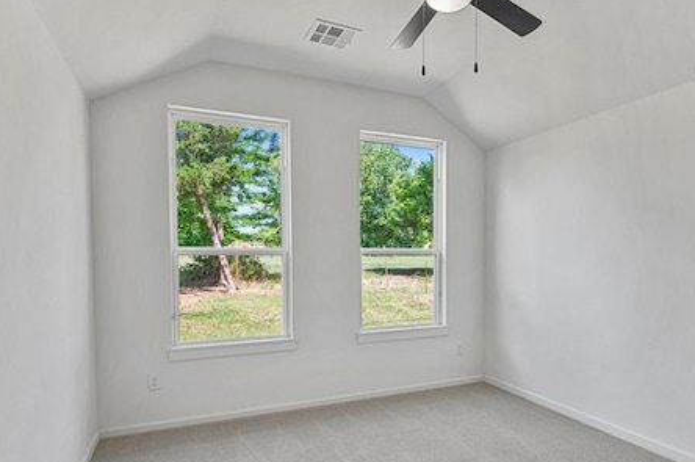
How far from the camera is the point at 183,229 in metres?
3.70

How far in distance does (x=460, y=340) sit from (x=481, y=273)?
0.71 metres

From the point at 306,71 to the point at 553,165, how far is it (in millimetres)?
2176

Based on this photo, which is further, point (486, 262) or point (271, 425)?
point (486, 262)

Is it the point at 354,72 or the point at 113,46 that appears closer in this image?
the point at 113,46

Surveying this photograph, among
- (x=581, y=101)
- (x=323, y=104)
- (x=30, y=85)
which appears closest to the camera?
(x=30, y=85)

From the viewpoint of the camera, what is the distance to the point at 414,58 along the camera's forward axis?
360 cm

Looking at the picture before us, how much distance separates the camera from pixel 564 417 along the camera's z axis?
11.4ft

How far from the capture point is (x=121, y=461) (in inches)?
116

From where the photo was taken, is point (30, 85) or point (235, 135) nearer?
point (30, 85)

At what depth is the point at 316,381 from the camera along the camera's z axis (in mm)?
3908

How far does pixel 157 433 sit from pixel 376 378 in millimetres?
1794

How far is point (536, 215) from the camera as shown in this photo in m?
3.98

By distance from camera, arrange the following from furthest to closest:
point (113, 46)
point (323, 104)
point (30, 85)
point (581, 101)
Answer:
1. point (323, 104)
2. point (581, 101)
3. point (113, 46)
4. point (30, 85)

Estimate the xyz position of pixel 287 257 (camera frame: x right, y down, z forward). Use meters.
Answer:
(-0.49, 0.23, 3.92)

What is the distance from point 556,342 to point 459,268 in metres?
1.17

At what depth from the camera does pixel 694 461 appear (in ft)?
8.41

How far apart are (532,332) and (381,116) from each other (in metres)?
2.36

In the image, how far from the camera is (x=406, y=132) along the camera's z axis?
171 inches

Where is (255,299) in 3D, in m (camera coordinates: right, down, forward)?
(-0.74, 0.57, 3.85)

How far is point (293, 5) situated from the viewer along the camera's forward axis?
2.95 m

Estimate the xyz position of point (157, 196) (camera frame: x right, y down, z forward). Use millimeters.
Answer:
(-1386, -241, 3581)

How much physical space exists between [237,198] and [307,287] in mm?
920
